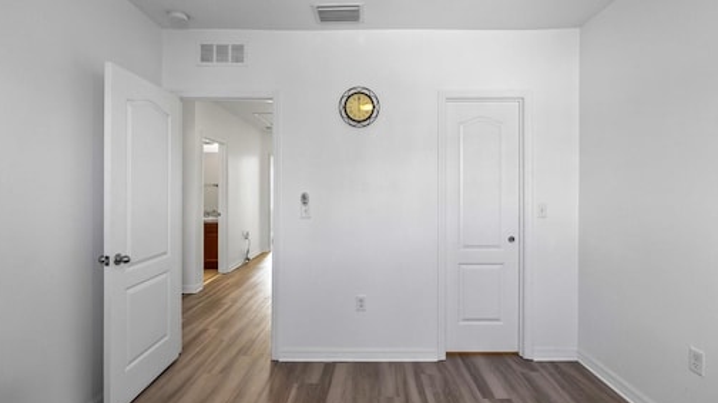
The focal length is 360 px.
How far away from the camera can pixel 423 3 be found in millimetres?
2386

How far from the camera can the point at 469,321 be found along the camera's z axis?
2930 mm

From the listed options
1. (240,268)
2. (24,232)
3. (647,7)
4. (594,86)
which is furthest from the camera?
(240,268)

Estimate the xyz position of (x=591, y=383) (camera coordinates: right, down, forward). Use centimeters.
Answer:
(161, 126, 248)

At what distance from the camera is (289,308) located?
9.40 feet

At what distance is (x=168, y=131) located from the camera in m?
2.60

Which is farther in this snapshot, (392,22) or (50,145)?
(392,22)

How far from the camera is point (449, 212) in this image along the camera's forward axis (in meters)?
2.89

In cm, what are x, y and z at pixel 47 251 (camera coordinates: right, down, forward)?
(-158, 25, 185)

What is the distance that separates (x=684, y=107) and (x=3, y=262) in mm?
3414

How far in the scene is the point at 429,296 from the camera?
284 cm

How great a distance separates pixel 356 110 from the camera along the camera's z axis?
2.80 meters

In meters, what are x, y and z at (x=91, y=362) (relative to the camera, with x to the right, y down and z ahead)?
(-1.58, 0.95, 2.19)

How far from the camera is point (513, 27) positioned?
272 centimetres

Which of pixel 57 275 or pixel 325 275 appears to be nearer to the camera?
pixel 57 275

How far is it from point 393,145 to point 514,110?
103cm

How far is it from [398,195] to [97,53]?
2189mm

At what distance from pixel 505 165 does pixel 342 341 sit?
6.27 feet

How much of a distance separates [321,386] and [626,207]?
7.70 feet

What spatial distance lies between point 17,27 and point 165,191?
1.19 m

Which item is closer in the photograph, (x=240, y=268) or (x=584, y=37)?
(x=584, y=37)

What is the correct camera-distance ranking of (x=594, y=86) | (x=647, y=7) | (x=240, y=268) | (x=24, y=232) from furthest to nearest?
(x=240, y=268), (x=594, y=86), (x=647, y=7), (x=24, y=232)

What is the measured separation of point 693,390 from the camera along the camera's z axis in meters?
1.84
